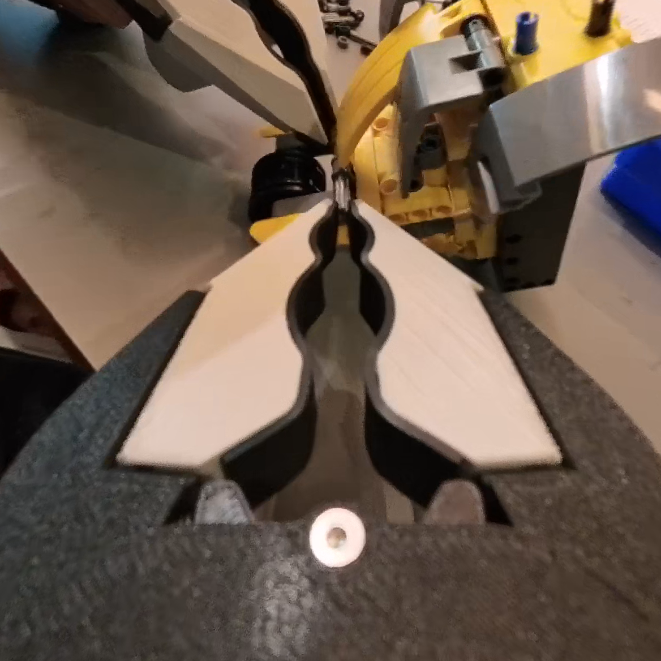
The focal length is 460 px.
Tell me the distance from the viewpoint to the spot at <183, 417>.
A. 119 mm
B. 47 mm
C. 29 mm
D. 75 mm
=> D
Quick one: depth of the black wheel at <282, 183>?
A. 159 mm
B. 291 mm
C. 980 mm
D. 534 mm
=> A
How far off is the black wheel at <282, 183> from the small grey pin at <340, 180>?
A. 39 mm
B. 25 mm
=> B
